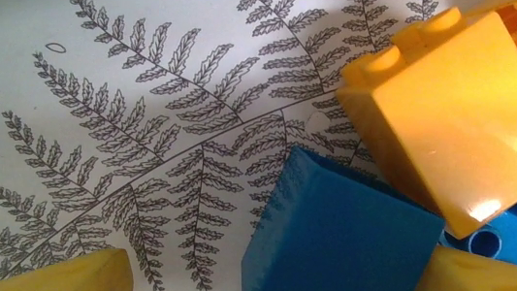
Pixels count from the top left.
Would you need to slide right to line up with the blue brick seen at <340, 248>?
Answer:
yes
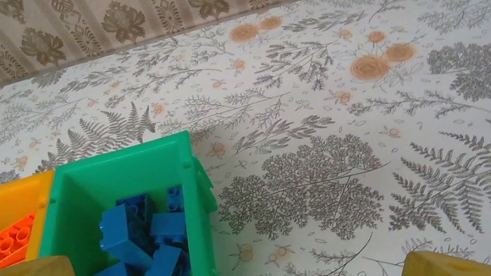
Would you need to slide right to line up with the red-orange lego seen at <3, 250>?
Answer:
no
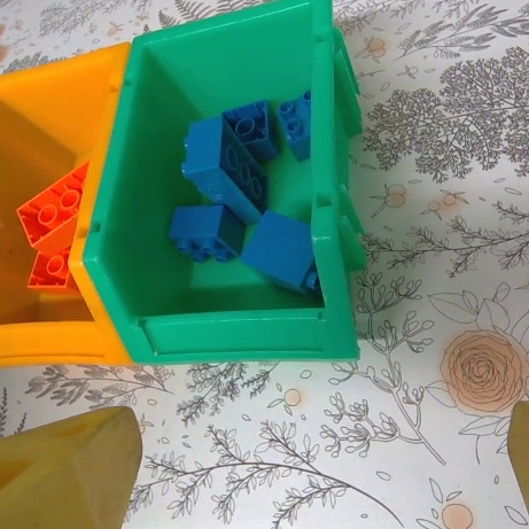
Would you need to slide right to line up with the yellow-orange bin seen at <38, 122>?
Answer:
no
